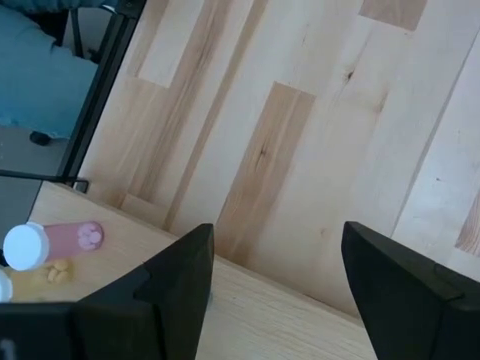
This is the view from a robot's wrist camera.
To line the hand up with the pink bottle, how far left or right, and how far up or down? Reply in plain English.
In the wrist camera view, aligning the jaws with the pink bottle takes a move of 13.5 centimeters left and 4.5 centimeters down.
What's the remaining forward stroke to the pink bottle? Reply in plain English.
The approach depth from the fingertips to the pink bottle is about 6.8 centimeters.
